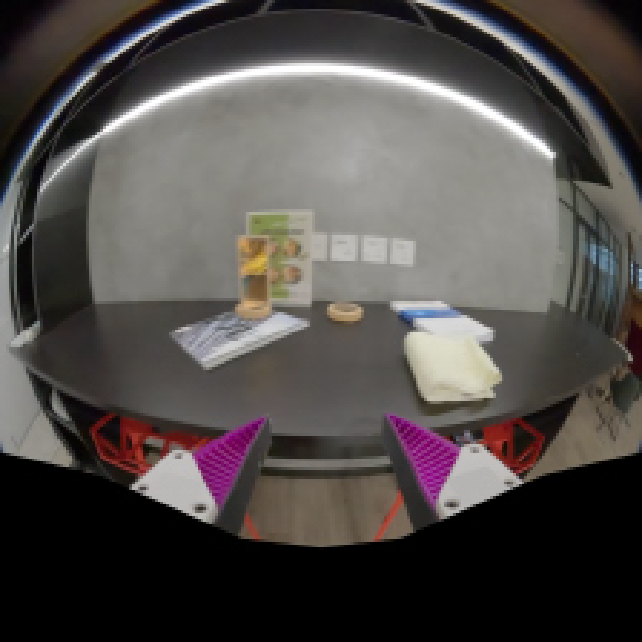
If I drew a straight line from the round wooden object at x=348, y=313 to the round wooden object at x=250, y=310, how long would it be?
I get 10.6 inches.
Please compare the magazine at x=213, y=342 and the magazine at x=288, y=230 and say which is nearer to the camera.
The magazine at x=213, y=342 is closer to the camera.
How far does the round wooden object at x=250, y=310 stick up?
Its top is 1.9 inches up.
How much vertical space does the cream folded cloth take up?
It's 2.1 inches tall.
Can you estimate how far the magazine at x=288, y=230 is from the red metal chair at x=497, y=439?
Estimated: 37.3 inches.
